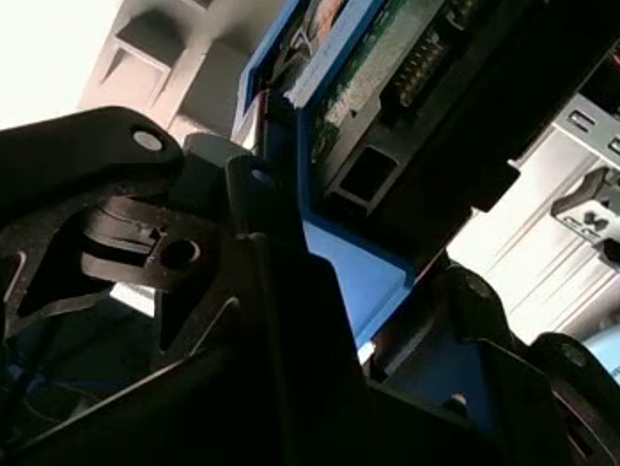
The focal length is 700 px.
How much larger is the depth of the spot at (475, 101) than that of the spot at (11, 300), in cm? -> 2.7 centimeters farther.
depth of the spot at (268, 218) relative to the spot at (351, 456), how much more
(in cm) -> Looks like 3.3 centimeters.
Tell me the distance between the spot at (241, 279) and the spot at (11, 300). (in cm) -> Just about 3.1 centimeters.
From the camera, how far is the spot at (420, 380), in cm? -> Around 11.9 centimeters.
Looking at this photo, what's the depth of the spot at (241, 279), in cm? -> The spot at (241, 279) sits about 9.5 centimeters away.
The spot at (606, 452) is how far from the camera, in cm? -> Depth: 11.3 centimeters.
What is the direct line distance between the spot at (268, 218) and the spot at (420, 380), in cm? -> Around 3.8 centimeters, point to point.
